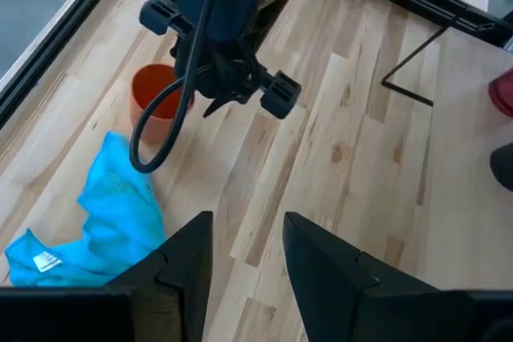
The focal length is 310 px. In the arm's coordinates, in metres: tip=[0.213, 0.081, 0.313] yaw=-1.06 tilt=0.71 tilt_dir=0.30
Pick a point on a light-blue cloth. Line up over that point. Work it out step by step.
Light-blue cloth: pixel (123, 229)
Going straight down, the gripper lands at: (190, 269)
Gap right in the image ~ -0.087 m
Gap up in the image ~ 0.044 m
Image right, in the arm's axes = (cos(yaw), sin(yaw)) = (cos(-1.06), sin(-1.06)) = (0.489, -0.872)
Image up, in the arm's axes = (-sin(yaw), cos(yaw)) = (0.872, 0.489)
Move = gap right * image right + gap up * image up = -0.087 * (0.489, -0.872) + 0.044 * (0.872, 0.489) = (-0.004, 0.097) m
New position = tip + move = (0.213, 0.081) + (-0.004, 0.097) = (0.209, 0.178) m
Length of the move = sqrt((-0.004)**2 + 0.097**2) = 0.097 m
Lined up already (within 0.02 m)? 0.097 >= 0.02, so no
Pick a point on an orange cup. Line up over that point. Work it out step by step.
Orange cup: pixel (154, 77)
Going straight down, the gripper lands at: (190, 269)
Gap right in the image ~ -0.063 m
Gap up in the image ~ 0.239 m
Image right, in the arm's axes = (cos(yaw), sin(yaw)) = (cos(-1.06), sin(-1.06)) = (0.489, -0.872)
Image up, in the arm's axes = (-sin(yaw), cos(yaw)) = (0.872, 0.489)
Move = gap right * image right + gap up * image up = -0.063 * (0.489, -0.872) + 0.239 * (0.872, 0.489) = (0.178, 0.172) m
New position = tip + move = (0.213, 0.081) + (0.178, 0.172) = (0.391, 0.253) m
Length of the move = sqrt(0.178**2 + 0.172**2) = 0.248 m
Lined up already (within 0.02 m)? 0.248 >= 0.02, so no
